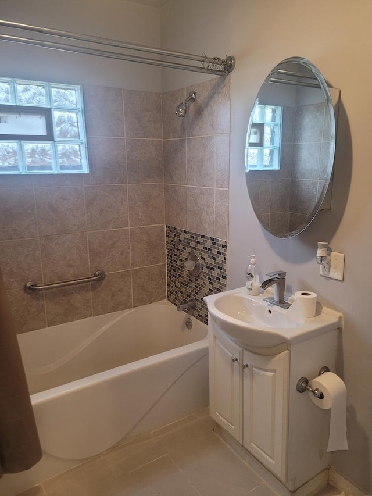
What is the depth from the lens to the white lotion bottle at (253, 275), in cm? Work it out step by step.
Edge pixels: (253, 255), (253, 295)
Real size parallel to the image plane ≈ 21.5 cm
Apparent size = 295 - 255 = 40 px
Focal length ≈ 350 px
Distance from the camera = focal length * real size / apparent size = 350 * 21.5 / 40 = 188.1 cm
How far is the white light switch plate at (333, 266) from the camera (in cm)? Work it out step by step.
Edge pixels: (332, 251), (332, 279)
Real size parallel to the image plane ≈ 12.2 cm
Apparent size = 279 - 251 = 28 px
Distance from the camera = focal length * real size / apparent size = 350 * 12.2 / 28 = 152.5 cm
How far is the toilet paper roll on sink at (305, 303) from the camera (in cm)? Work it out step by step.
Edge pixels: (305, 291), (306, 318)
Real size parallel to the image plane ≈ 11.7 cm
Apparent size = sqrt((306 - 305)^2 + (318 - 291)^2) = 27 px
Distance from the camera = focal length * real size / apparent size = 350 * 11.7 / 27 = 151.7 cm
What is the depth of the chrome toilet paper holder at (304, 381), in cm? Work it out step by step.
Edge pixels: (325, 366), (318, 398)
Real size parallel to the image plane ≈ 14.0 cm
Apparent size = sqrt((325 - 318)^2 + (398 - 366)^2) = 33 px
Distance from the camera = focal length * real size / apparent size = 350 * 14.0 / 33 = 148.5 cm
